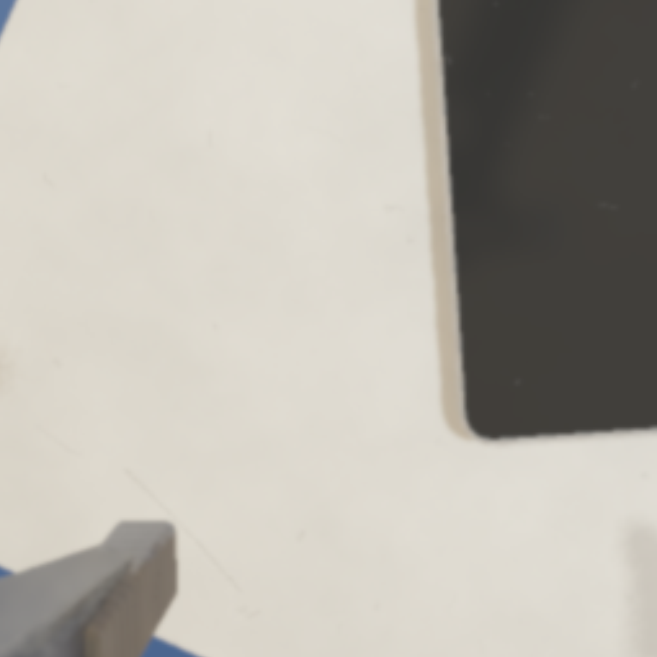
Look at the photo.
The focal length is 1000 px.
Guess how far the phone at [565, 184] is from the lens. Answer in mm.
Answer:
~300mm.
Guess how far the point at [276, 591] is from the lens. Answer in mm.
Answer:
~346mm.
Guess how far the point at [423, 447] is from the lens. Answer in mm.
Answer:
~330mm.
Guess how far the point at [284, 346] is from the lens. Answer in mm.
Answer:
~329mm.
